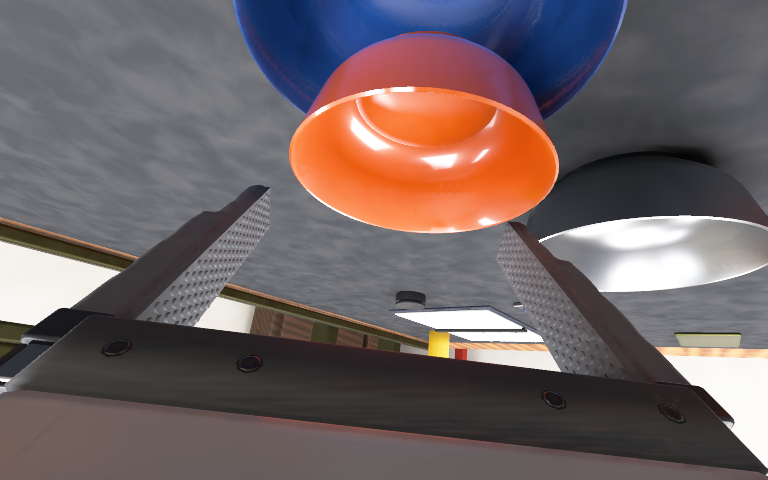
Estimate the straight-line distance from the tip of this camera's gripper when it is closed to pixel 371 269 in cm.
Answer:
49.7

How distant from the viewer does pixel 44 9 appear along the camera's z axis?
0.787 ft

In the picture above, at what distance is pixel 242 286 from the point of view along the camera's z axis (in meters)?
0.976

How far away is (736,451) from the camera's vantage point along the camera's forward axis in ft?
0.222

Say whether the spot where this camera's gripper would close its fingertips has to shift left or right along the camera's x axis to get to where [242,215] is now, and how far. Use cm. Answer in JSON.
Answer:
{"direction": "left", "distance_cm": 6.3}

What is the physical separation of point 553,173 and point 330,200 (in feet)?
0.355

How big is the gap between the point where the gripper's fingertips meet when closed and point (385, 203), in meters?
0.016

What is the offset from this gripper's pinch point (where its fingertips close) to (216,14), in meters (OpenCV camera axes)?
(-0.104, -0.129, 0.021)

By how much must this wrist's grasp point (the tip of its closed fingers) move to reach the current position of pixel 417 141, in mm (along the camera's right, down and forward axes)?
(17, -46, 2)

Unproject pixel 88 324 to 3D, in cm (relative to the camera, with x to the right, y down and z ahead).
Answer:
(-5.7, 1.6, 7.3)

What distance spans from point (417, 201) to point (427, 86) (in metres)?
0.109

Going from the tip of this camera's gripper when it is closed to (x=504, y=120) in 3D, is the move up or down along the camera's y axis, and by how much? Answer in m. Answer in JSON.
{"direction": "up", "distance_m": 0.049}

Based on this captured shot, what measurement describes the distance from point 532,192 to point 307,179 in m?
0.106

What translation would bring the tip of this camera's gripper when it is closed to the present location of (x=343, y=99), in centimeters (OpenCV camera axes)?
(-1.5, -3.7, -8.5)

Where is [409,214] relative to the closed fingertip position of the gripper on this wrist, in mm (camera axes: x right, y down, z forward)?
(13, -6, 11)

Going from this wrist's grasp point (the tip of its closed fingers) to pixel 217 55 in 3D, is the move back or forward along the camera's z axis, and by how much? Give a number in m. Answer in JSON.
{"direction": "forward", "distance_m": 0.051}

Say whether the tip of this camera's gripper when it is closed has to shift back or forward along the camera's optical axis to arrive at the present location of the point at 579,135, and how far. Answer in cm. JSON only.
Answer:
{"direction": "forward", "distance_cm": 8.6}

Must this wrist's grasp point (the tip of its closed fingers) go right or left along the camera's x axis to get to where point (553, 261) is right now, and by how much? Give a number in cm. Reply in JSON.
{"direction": "right", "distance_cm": 7.1}

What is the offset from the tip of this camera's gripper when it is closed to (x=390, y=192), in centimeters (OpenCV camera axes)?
(0.2, -1.9, 1.2)

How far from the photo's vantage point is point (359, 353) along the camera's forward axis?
0.077 metres
